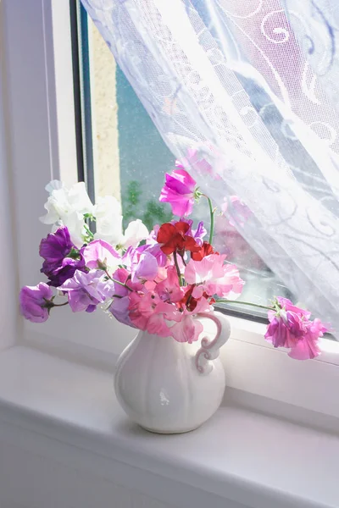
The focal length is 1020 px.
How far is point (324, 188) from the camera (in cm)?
99.2
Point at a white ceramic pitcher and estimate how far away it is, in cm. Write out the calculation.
Position in the image: (172, 379)
Edge pixels: (125, 410), (229, 336)
Span in the image = √((229 − 125)² + (410 − 336)²) = 128 px
Actual span ≈ 13.8 cm
Distance = focal length × actual span / span in the image = 1020 × 13.8 / 128 = 110.0 cm
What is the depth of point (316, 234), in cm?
100.1
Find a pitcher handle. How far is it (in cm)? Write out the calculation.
Position in the image: (212, 345)
Edge pixels: (201, 373), (222, 314)
Span in the image = √((222 − 201)² + (373 − 314)²) = 63 px
Actual span ≈ 6.8 cm
Distance = focal length × actual span / span in the image = 1020 × 6.8 / 63 = 110.1 cm
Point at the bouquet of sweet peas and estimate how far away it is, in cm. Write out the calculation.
Position in the image: (149, 269)
Edge pixels: (42, 239), (325, 328)
Span in the image = √((325 − 42)² + (328 − 239)²) = 297 px
Actual span ≈ 30.4 cm
Distance = focal length × actual span / span in the image = 1020 × 30.4 / 297 = 104.4 cm
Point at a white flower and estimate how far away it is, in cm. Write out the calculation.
Position in the image: (68, 208)
Edge pixels: (58, 180), (80, 246)
Span in the image = √((80 − 58)² + (246 − 180)²) = 70 px
Actual span ≈ 7.5 cm
Distance = focal length × actual span / span in the image = 1020 × 7.5 / 70 = 109.3 cm
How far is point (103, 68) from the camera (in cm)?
126.7
